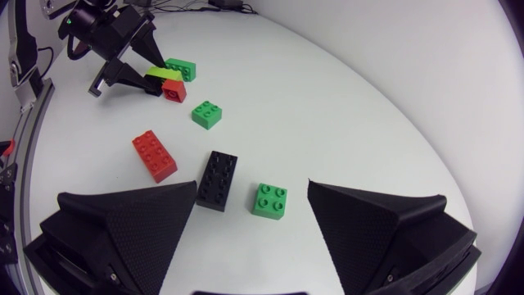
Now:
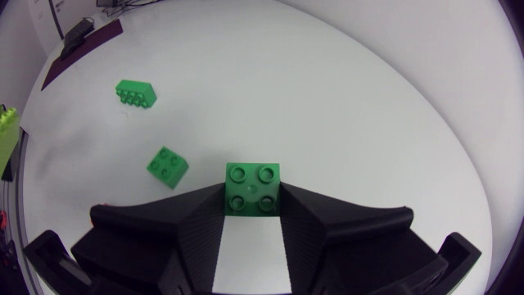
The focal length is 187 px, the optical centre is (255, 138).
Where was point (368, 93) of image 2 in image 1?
[349, 99]
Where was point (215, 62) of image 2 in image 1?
[239, 63]
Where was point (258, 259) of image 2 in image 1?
[267, 179]
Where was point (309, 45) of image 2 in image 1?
[307, 63]
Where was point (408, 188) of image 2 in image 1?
[379, 161]
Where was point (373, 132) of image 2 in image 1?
[351, 121]
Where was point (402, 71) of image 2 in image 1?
[382, 91]
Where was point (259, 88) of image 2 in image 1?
[270, 83]
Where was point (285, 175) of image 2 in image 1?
[286, 132]
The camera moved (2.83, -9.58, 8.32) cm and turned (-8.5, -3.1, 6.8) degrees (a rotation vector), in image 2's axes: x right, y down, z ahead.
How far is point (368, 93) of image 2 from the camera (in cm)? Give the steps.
In image 1: (349, 99)
Lens distortion: too large to triangulate
Depth ≈ 28.1 cm
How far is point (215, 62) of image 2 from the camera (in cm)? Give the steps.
In image 1: (239, 63)
Lens distortion: too large to triangulate
Depth ≈ 29.2 cm
